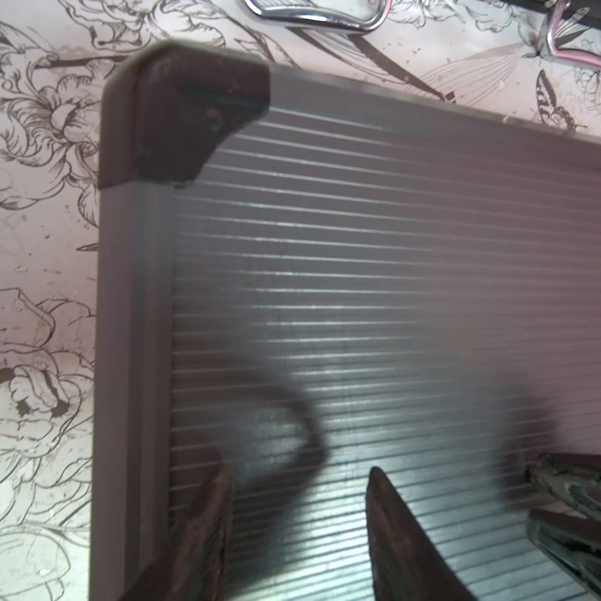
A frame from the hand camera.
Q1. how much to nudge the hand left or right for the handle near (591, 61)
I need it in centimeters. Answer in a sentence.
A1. The lateral offset of the handle near (591, 61) from the gripper fingertips is 25.9 centimeters to the right.

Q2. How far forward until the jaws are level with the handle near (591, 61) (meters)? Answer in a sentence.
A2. The approach depth from the fingertips to the handle near (591, 61) is about 0.290 meters.

